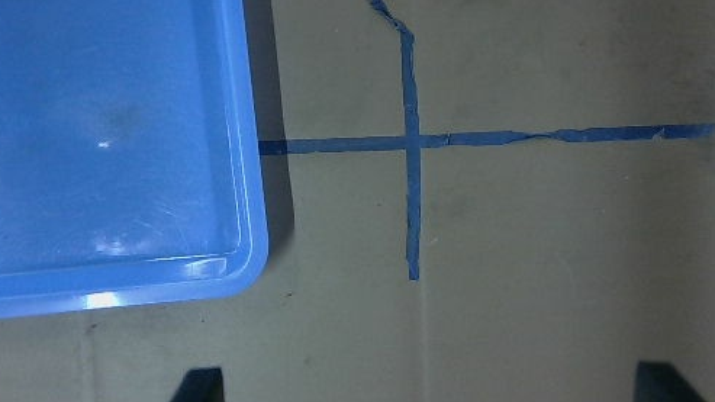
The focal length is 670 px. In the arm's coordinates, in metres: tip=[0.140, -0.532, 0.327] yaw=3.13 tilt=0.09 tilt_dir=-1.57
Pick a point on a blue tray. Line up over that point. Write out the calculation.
Blue tray: at (84, 158)
Going straight down, the gripper lands at: (395, 208)
Gap right in the image ≈ -0.224 m
Gap up in the image ≈ 0.042 m
Image right, in the arm's axes = (cos(yaw), sin(yaw)) = (cos(3.13), sin(3.13)) = (-1.000, 0.012)
Image up, in the arm's axes = (-sin(yaw), cos(yaw)) = (-0.012, -1.000)
Move = gap right × image right + gap up × image up = -0.224 × (-1.000, 0.012) + 0.042 × (-0.012, -1.000) = (0.223, -0.045) m
Goal = tip + move = (0.140, -0.532) + (0.223, -0.045) = (0.363, -0.577) m
Distance to move = √(0.223² + (-0.045)²) = 0.227 m
Already lined up (within 0.02 m)? 0.227 ≥ 0.02, so no
